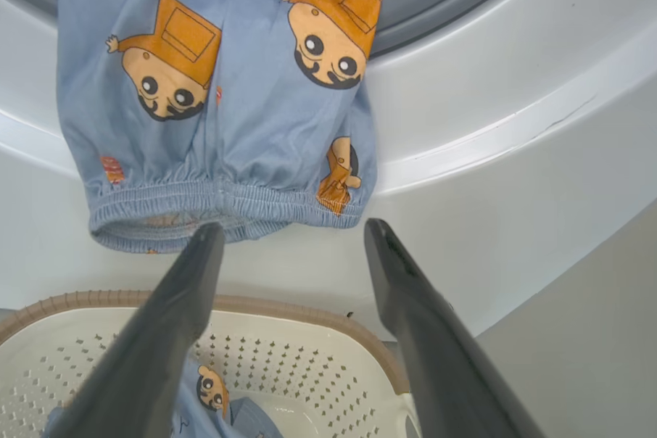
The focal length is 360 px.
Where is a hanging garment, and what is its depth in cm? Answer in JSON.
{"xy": [246, 127], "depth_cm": 15.5}
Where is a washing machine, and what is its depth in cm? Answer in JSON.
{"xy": [493, 98], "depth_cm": 18.7}
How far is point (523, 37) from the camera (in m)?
0.165
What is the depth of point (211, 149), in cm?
16.3
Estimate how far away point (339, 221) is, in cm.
19.8
